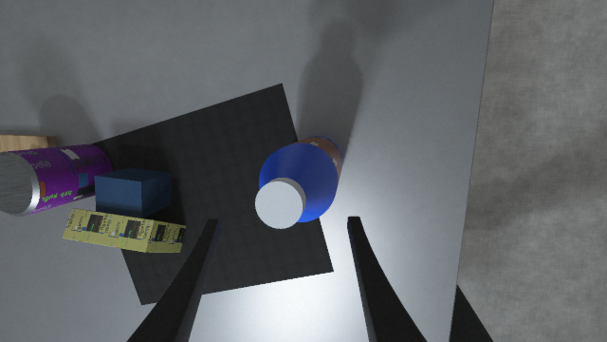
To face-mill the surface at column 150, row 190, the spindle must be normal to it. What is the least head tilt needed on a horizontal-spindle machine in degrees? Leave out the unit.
0
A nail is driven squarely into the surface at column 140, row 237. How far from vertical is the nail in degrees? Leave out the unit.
25
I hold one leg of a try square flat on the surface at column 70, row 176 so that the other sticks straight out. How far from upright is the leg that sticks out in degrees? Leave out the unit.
90
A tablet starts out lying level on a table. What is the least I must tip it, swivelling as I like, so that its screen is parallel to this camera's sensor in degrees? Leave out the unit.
14
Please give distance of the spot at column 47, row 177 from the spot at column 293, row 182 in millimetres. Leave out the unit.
318
